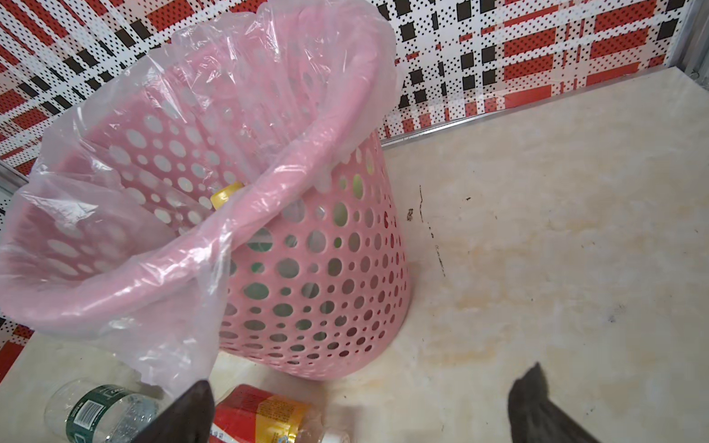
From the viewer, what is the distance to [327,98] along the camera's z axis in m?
0.15

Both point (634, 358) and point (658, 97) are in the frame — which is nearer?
point (634, 358)

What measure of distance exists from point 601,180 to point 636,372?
20.7 centimetres

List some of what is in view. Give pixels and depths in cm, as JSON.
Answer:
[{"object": "red-and-yellow-label bottle", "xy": [267, 434], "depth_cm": 26.4}]

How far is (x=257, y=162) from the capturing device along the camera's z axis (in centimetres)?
35.3

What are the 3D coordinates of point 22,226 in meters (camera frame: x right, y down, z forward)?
(-0.210, 0.003, 0.191)

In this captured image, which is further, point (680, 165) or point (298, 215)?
point (680, 165)

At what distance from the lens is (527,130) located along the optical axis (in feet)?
1.46

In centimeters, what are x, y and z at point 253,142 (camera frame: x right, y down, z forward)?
(-11.1, -8.1, 33.7)

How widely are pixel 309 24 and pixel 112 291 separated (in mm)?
217

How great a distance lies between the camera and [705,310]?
0.26 meters

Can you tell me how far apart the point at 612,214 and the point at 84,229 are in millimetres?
495

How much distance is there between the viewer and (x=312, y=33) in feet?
0.79

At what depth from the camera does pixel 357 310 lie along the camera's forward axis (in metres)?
0.24

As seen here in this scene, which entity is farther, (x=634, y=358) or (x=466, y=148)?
(x=466, y=148)

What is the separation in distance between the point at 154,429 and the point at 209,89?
297 mm

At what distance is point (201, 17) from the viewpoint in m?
0.43

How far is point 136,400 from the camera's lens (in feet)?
1.19
